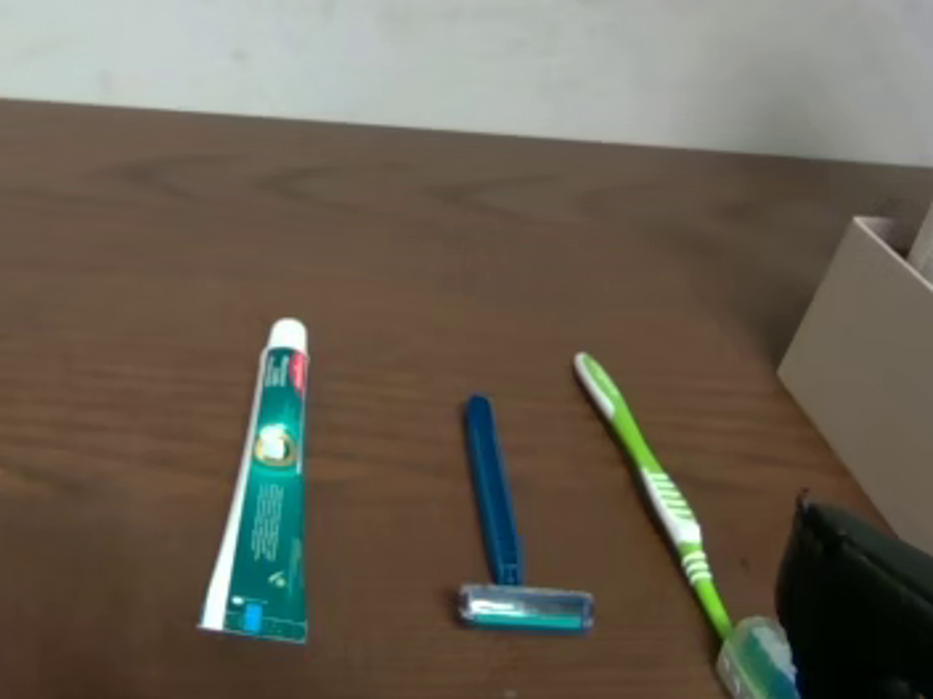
<question>what's the side-to-side gap from the fingers to the green toothbrush @ 756,663</question>
<answer>125 millimetres to the right.</answer>
<question>Along the tool's pointing axis, how far past the tip is the green toothbrush @ 756,663?</question>
<answer>111 millimetres.</answer>
<question>Looking through the gripper camera, what's the vertical distance between the gripper's aim line and the green toothbrush @ 756,663?</question>
<answer>159 millimetres down.</answer>
